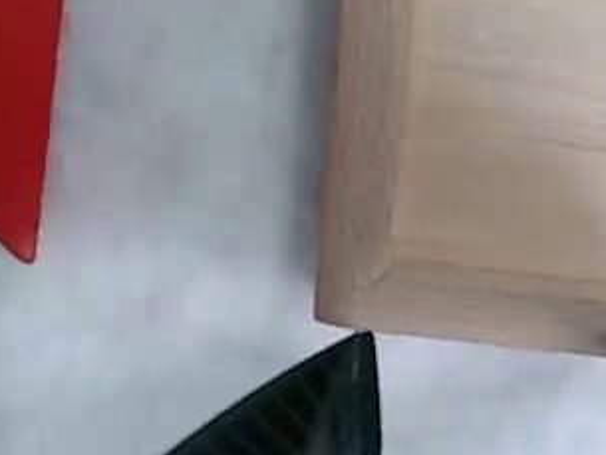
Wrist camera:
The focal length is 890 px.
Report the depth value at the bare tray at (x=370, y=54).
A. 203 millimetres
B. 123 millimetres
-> B
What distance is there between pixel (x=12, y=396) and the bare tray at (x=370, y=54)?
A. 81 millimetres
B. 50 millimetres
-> A
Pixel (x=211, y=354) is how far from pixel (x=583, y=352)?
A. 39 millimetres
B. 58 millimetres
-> B
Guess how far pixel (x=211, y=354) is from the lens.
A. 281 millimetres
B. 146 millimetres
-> B
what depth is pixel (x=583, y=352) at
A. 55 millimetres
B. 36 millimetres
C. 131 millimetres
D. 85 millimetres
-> C
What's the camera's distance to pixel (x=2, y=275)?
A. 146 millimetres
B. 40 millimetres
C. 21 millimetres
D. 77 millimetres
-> A
